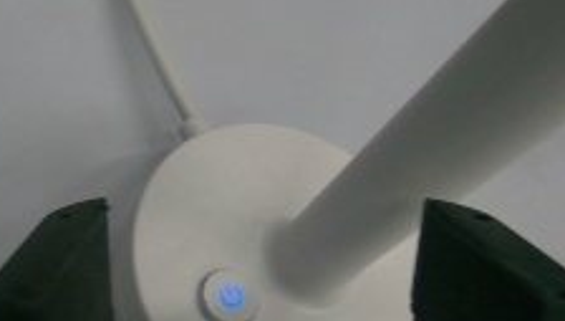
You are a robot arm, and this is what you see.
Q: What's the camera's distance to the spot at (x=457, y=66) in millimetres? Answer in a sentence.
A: The camera is 101 mm from the spot at (x=457, y=66).
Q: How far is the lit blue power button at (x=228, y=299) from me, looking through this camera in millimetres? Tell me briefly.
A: Somewhere near 137 mm.
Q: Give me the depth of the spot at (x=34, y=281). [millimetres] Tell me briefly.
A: Maybe 67 mm.
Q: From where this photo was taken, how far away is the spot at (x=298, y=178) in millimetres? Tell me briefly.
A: Close to 174 mm.
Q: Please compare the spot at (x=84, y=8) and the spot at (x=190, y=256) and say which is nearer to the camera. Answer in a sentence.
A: The spot at (x=190, y=256) sits closer.
